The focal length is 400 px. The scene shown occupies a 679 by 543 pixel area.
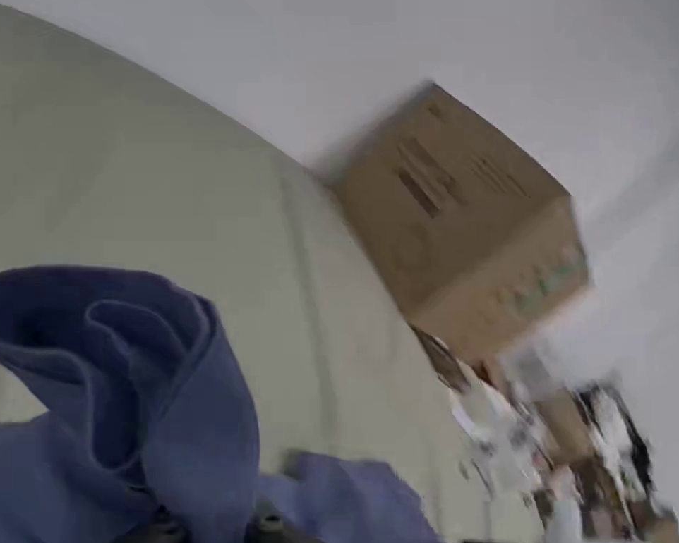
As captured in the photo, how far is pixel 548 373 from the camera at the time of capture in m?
1.401

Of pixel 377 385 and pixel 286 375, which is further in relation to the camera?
pixel 377 385

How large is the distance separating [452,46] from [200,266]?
3.664 ft

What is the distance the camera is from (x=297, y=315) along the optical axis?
55.5 cm

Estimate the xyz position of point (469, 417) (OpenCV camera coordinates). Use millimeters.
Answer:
(329, 332, 913)

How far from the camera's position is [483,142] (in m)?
1.030

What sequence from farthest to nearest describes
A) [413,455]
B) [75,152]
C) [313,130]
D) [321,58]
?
[313,130] > [321,58] > [413,455] > [75,152]

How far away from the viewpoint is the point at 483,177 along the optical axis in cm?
99.0

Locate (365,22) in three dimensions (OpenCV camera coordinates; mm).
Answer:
(115, -685, 1008)

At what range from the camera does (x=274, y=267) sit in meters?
0.600

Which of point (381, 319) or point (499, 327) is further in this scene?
point (499, 327)

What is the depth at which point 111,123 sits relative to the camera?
1.770ft

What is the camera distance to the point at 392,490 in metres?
0.429

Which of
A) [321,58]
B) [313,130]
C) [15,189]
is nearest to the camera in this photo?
[15,189]

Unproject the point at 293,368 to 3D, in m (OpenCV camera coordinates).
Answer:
(-0.051, 0.113, 0.461)

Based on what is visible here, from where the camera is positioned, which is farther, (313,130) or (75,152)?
(313,130)

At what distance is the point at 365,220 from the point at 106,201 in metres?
0.865

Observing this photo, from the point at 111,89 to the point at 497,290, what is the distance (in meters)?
0.974

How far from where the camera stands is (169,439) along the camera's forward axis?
0.090 meters

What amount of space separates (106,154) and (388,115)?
3.168 feet

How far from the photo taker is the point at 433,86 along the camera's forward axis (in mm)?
1221

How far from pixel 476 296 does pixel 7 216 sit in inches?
37.93

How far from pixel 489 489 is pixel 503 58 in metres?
1.259
